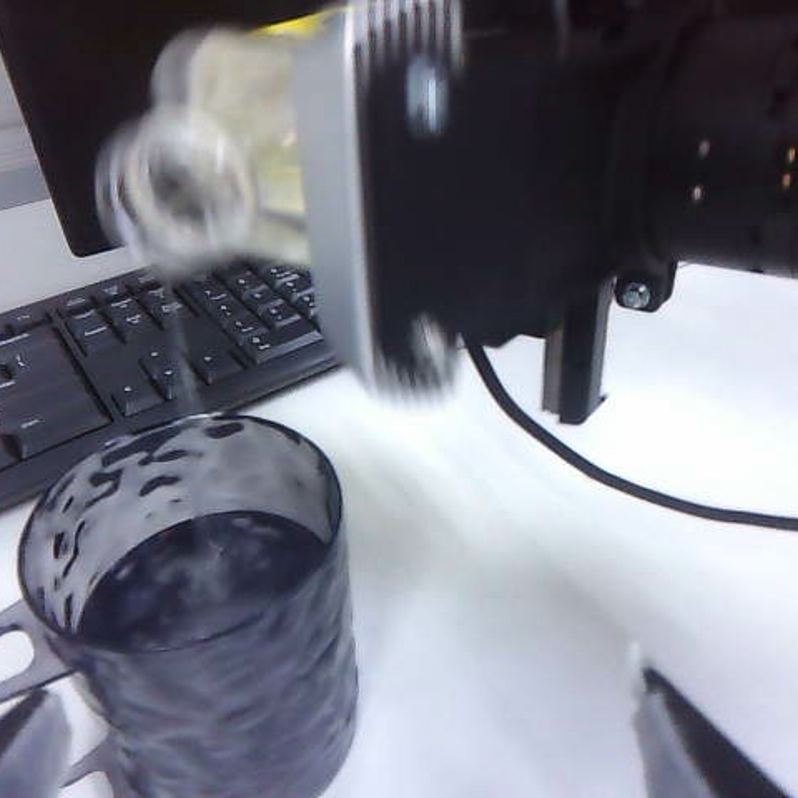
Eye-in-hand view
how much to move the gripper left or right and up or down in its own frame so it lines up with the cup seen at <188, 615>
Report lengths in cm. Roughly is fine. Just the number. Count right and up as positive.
[-6, -9]
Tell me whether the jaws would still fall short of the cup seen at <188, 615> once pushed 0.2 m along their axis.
no
